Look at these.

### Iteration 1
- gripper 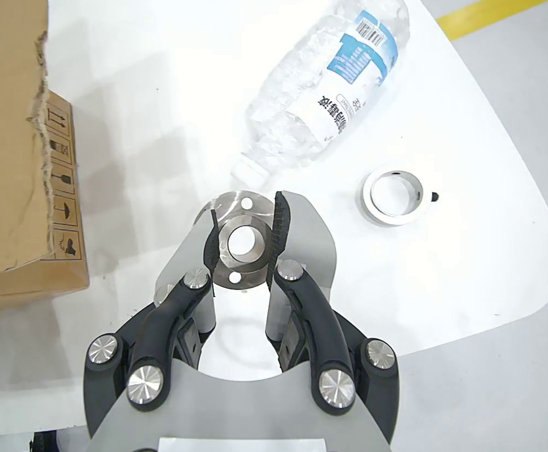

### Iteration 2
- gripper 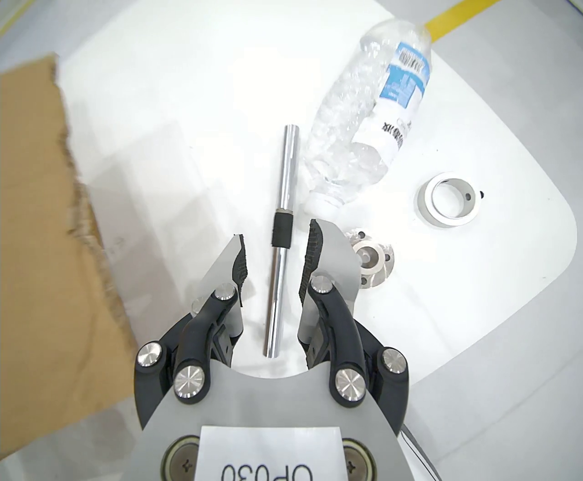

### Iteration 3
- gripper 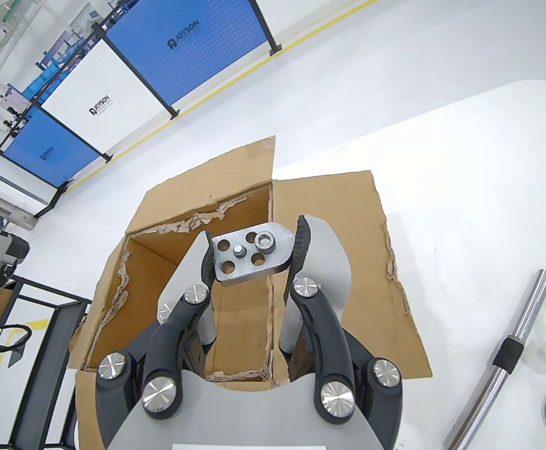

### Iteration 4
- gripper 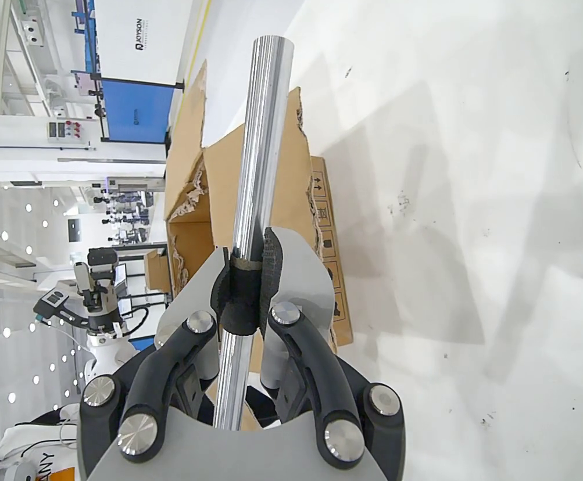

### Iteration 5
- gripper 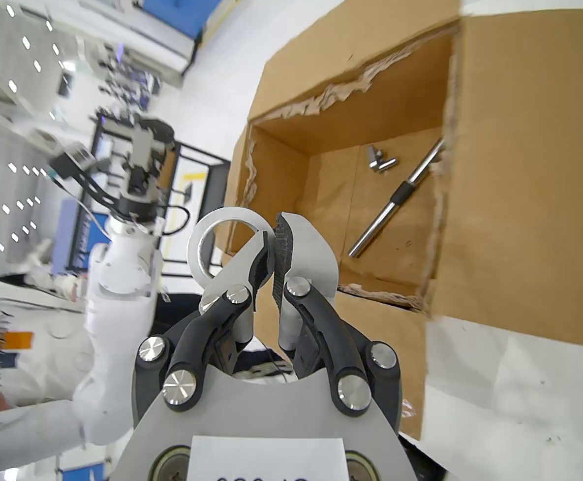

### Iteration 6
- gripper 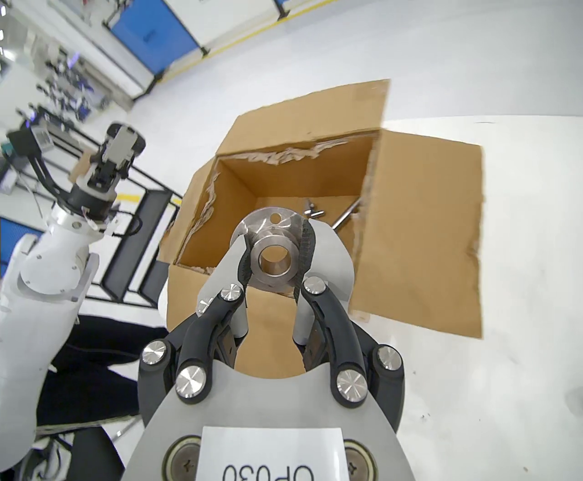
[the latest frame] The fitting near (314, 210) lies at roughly 18.1 in from the camera.
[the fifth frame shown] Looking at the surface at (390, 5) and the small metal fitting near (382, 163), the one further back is the small metal fitting near (382, 163).
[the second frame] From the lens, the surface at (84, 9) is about 48.1 in away.
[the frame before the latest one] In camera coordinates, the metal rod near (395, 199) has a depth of 13.3 in.
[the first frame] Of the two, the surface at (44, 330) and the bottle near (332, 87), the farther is the surface at (44, 330).
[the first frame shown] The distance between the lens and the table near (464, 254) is 8.2 in.
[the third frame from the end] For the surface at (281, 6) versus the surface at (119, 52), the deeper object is the surface at (119, 52).
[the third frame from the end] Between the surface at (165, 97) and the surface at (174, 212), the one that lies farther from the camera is the surface at (165, 97).
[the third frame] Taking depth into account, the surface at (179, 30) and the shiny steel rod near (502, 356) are 123.0 in apart.
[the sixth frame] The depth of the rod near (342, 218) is 16.2 in.
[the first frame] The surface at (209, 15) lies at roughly 10.5 in from the camera.
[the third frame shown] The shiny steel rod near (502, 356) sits 9.6 in from the camera.
